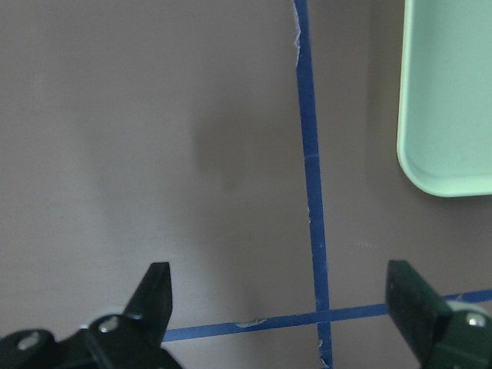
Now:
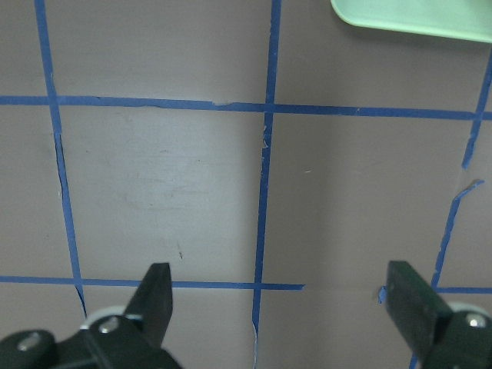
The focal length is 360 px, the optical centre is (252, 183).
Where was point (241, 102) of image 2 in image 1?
[279, 317]
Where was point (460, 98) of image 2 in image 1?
out of view
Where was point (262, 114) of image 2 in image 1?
[314, 326]
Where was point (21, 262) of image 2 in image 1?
out of view
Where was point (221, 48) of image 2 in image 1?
[239, 251]
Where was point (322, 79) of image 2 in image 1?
hidden
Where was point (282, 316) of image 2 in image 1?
out of view
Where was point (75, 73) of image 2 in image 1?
[29, 318]
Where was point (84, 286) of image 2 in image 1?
out of view
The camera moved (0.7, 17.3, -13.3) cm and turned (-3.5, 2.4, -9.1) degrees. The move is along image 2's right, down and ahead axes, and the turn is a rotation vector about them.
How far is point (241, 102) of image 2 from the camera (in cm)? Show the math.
Match in image 1: (279, 317)
Lens distortion: small
Corrected for the turn = (279, 317) rotated by (3.5, -2.4, 9.1) degrees = (244, 294)
Disparity in y = 294 - 102 = 192 px
Pixels from centre = 294 - 183 = 111 px
Depth = (focal length * move down - pixels from centre * move ahead) / disparity = (360 * 17.3 - 111 * (-13.3)) / 192 = (6228 - (-1476.3)) / 192 = 7704.3 / 192 = 40.1 cm
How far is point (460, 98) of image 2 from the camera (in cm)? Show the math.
Match in image 1: out of view, so can't triangulate
Estimated depth ~ 40.5 cm
